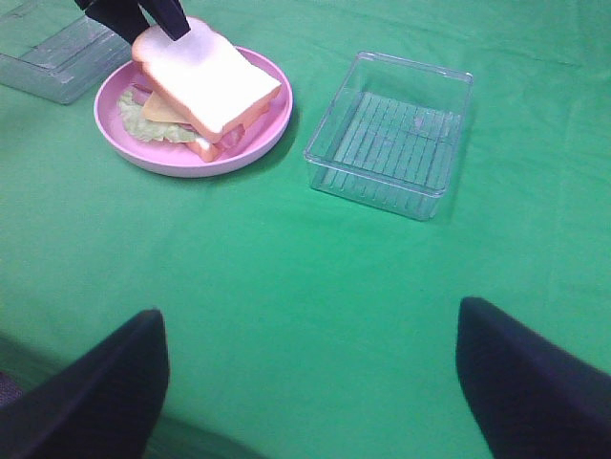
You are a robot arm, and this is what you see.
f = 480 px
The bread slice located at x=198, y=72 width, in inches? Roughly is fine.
Close to 4 inches.
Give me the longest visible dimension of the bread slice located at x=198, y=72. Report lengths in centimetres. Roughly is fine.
It measures roughly 14 centimetres.
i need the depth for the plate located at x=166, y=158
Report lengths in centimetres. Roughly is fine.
I'd say 48 centimetres.
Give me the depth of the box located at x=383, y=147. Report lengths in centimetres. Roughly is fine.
That's 51 centimetres.
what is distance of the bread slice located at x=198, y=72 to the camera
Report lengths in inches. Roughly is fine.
Roughly 19 inches.
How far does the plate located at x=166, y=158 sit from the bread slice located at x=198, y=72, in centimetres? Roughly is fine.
roughly 9 centimetres
